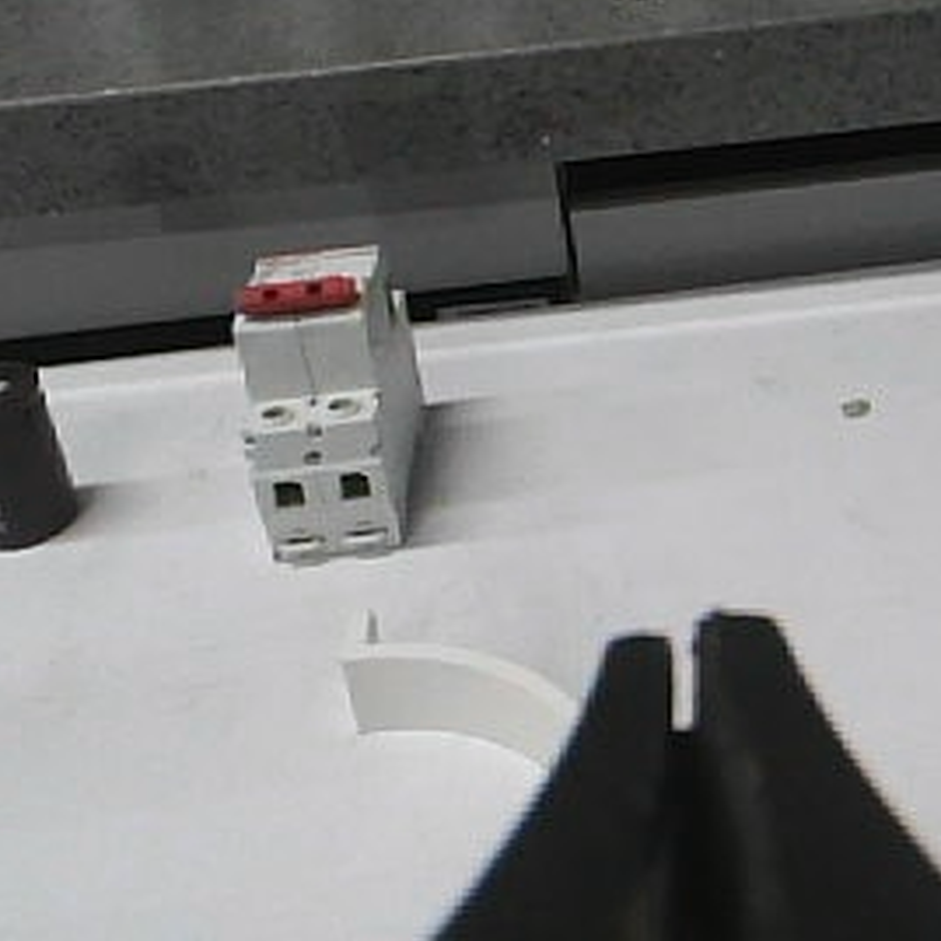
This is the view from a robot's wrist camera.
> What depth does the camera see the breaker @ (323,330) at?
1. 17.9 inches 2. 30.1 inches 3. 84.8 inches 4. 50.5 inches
1
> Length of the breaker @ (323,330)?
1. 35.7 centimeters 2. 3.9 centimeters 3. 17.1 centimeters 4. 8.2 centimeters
4
